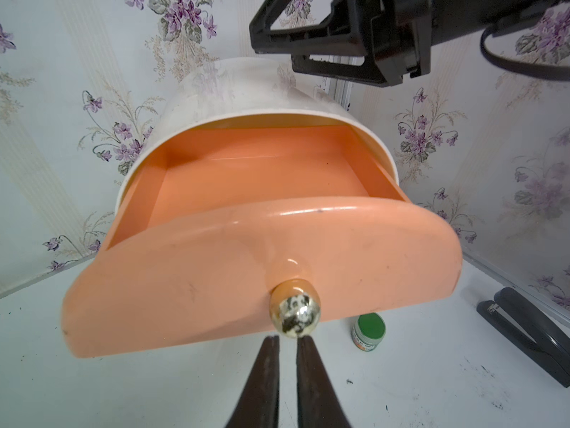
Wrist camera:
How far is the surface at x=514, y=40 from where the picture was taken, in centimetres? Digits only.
33.5
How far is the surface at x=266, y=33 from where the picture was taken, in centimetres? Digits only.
16.2
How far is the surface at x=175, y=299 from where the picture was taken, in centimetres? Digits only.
8.0
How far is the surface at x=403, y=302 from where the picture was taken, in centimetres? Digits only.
11.0
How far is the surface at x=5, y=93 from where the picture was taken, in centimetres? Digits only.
26.7
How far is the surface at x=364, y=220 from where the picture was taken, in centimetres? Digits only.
7.8
